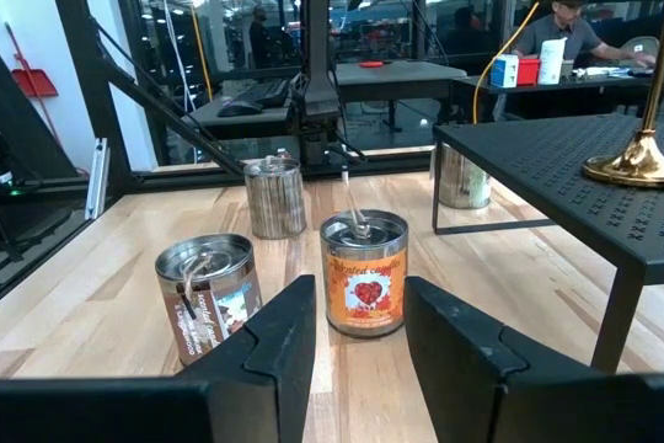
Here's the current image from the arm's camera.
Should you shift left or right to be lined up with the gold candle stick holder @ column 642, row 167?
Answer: right
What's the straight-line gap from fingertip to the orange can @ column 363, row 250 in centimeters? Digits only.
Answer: 20.4
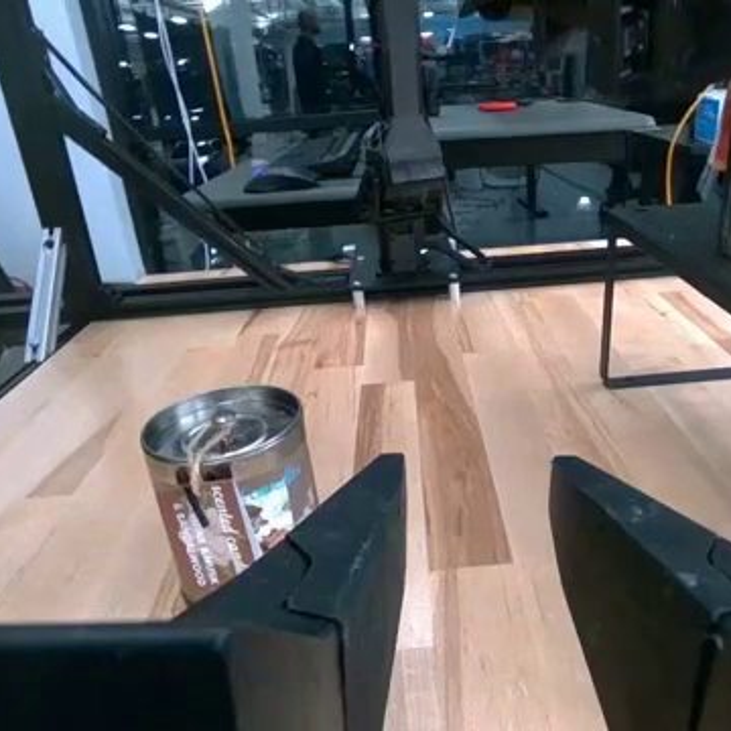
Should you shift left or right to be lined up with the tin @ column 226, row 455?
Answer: left
